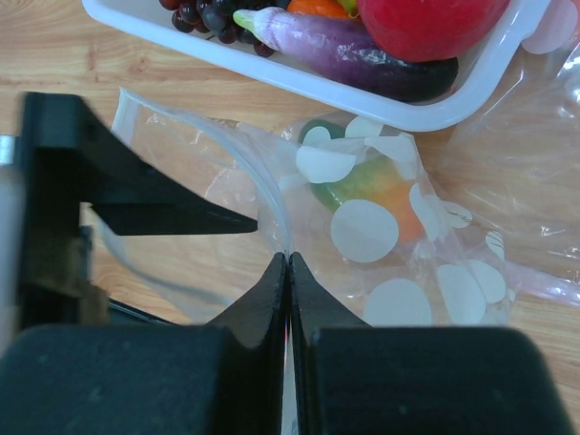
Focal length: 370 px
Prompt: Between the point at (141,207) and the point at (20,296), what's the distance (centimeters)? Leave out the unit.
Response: 6.4

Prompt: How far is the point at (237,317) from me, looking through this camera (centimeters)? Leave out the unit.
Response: 8.6

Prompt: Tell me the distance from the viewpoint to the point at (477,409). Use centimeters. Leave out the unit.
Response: 3.0

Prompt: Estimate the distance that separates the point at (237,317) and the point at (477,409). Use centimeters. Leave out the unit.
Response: 6.3

